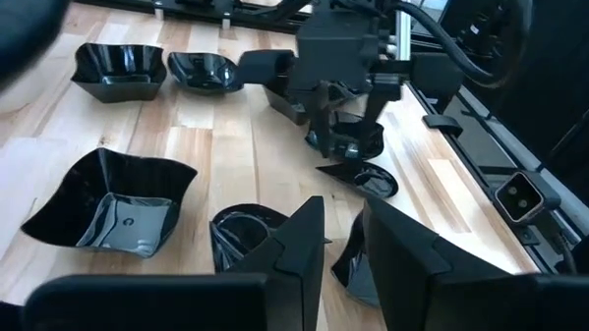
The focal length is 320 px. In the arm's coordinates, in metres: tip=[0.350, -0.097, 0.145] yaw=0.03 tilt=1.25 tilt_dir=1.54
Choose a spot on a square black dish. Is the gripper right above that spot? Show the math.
Square black dish: pixel (110, 211)
Spot straight below the gripper: below the image
Offset right in the image: about -0.156 m
Offset up in the image: about 0.099 m
Image right, in the arm's axes = (cos(yaw), sin(yaw)) = (cos(0.03), sin(0.03)) = (1.000, 0.030)
Image up, in the arm's axes = (-sin(yaw), cos(yaw)) = (-0.030, 1.000)
Move = offset right * image right + offset up * image up = -0.156 * (1.000, 0.030) + 0.099 * (-0.030, 1.000) = (-0.159, 0.094) m
Target = tip + move = (0.350, -0.097) + (-0.159, 0.094) = (0.191, -0.003) m
Distance to move = sqrt((-0.159)^2 + 0.094^2) = 0.185 m
Lined up (within 0.02 m)? 0.185 >= 0.02, so no
